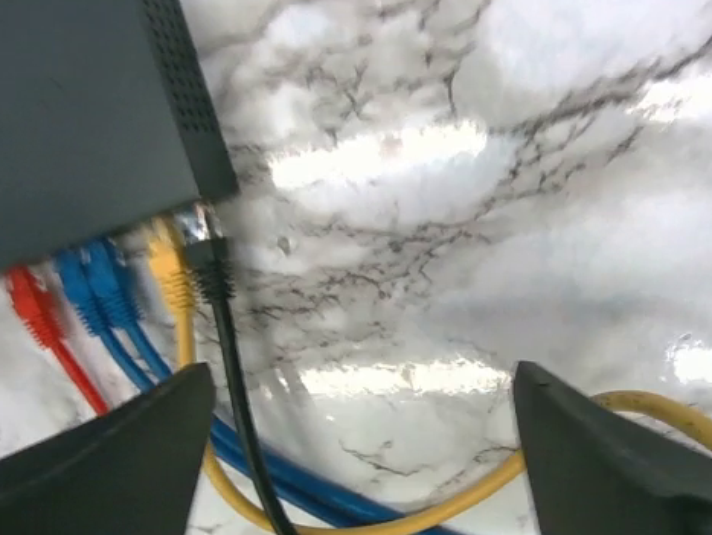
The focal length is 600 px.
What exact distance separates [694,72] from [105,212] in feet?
0.608

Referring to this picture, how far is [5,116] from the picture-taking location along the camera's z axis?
21.5 centimetres

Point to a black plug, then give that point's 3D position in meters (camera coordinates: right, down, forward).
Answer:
(206,264), at (-0.050, -0.001, 0.206)

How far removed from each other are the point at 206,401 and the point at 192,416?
1.2 centimetres

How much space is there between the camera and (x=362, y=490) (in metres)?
0.219

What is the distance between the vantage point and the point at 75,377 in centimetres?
24.8

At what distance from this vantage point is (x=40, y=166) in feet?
0.700

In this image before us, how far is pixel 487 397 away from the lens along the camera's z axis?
0.196 m

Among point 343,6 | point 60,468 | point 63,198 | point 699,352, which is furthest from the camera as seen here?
point 63,198

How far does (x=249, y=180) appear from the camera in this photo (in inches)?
8.42

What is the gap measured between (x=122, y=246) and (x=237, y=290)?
0.052m

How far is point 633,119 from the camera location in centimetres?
16.7

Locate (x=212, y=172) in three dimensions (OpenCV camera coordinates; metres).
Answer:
(-0.047, -0.031, 0.202)

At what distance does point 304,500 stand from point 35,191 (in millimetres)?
148

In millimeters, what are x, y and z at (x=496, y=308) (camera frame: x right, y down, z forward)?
(45, 13, 190)

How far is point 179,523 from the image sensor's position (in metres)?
0.125

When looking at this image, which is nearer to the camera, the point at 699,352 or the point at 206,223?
the point at 699,352

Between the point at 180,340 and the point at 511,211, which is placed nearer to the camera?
the point at 511,211
